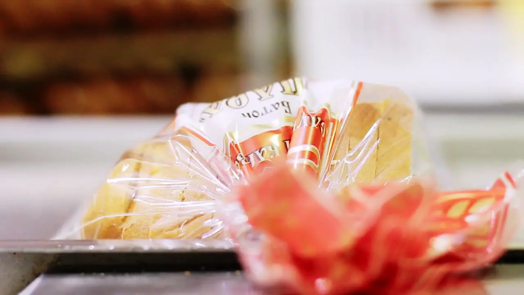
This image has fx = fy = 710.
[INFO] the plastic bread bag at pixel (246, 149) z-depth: 39.7 centimeters.
